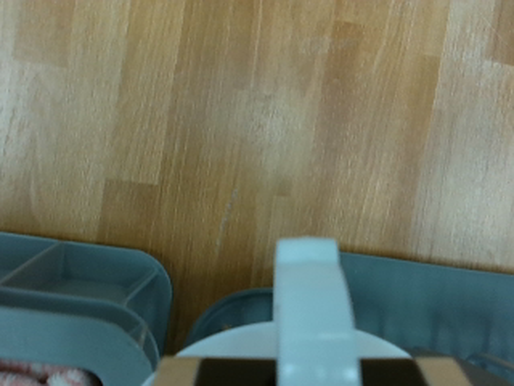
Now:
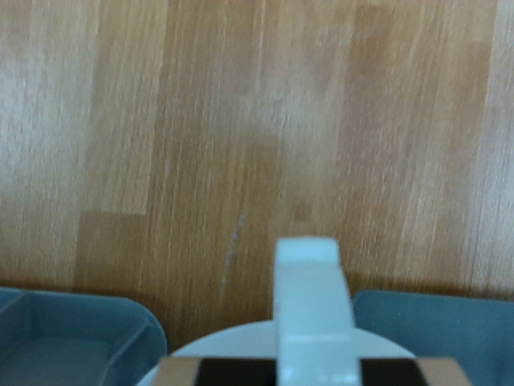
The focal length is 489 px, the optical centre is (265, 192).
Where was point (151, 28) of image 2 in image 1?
[169, 33]
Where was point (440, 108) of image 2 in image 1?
[397, 109]
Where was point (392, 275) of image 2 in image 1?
[354, 244]
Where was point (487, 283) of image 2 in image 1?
[430, 254]
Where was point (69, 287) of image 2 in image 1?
[93, 241]
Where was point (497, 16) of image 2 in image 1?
[445, 38]
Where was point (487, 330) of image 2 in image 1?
[426, 286]
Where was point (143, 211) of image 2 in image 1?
[156, 182]
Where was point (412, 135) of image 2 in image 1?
[374, 130]
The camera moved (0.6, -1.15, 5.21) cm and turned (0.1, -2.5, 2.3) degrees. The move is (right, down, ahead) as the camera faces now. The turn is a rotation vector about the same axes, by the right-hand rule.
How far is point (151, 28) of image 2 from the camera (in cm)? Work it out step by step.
Match in image 1: (169, 33)
Lens distortion: small
With the camera's turn undone = (169, 33) rotated by (-0.1, 2.5, -2.3) degrees = (185, 39)
Parallax in x = 185 − 151 = 34 px
Pixels from centre = 185 − 265 = -80 px
Depth = (focal length × move right − pixels from centre × move ahead) / parallax = (489 × 0.6 − (-80) × 5.21) / 34 = (293.4 − (-416.8)) / 34 = 710.2 / 34 = 20.9 cm
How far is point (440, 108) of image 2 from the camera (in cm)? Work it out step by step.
Match in image 1: (397, 109)
Lens distortion: small
With the camera's turn undone = (397, 109) rotated by (-0.1, 2.5, -2.3) degrees = (417, 103)
Parallax in x = 417 − 440 = -23 px
Pixels from centre = 417 − 265 = 152 px
Depth = (focal length × move right − pixels from centre × move ahead) / parallax = (489 × 0.6 − 152 × 5.21) / (-23) = (293.4 − 791.92) / (-23) = -498.52 / (-23) = 21.7 cm
